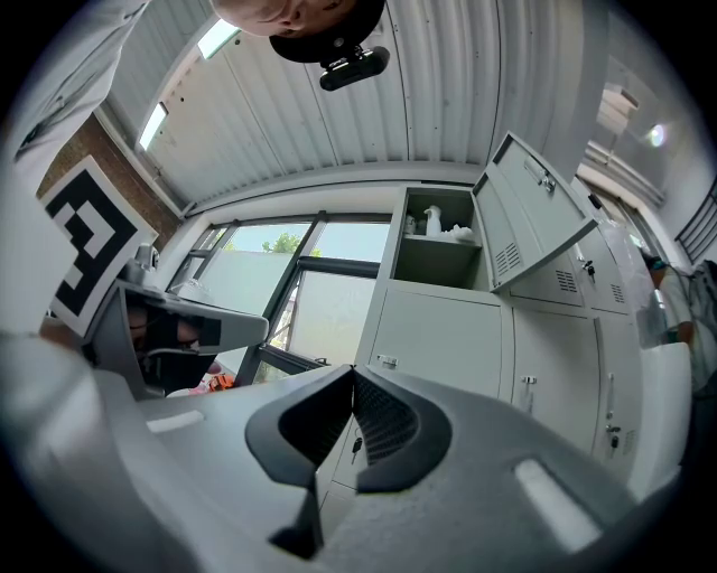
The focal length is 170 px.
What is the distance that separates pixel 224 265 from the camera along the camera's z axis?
198.3 cm

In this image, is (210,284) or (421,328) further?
(210,284)

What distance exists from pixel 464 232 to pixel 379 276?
31.0cm

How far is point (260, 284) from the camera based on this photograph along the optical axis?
1634 mm

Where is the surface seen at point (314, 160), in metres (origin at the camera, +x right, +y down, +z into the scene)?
(-0.436, -1.308, 1.586)

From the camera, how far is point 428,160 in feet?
4.250

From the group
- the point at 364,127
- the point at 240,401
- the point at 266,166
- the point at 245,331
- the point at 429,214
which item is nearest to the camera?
the point at 240,401

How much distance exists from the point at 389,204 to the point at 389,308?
4.680 ft

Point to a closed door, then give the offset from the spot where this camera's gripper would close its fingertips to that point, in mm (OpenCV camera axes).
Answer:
[443, 335], offset (182, 54, 200)

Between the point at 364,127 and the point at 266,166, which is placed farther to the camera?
the point at 266,166

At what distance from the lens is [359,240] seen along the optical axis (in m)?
1.624

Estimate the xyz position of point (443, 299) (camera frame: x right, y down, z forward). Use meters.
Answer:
(0.193, 0.039, 0.345)

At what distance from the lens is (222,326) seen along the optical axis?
9.8 cm

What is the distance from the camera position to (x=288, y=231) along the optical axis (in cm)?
199.0

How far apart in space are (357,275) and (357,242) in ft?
1.382

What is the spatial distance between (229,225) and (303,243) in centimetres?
187.9

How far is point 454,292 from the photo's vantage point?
0.345 m

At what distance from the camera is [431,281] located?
0.678 metres
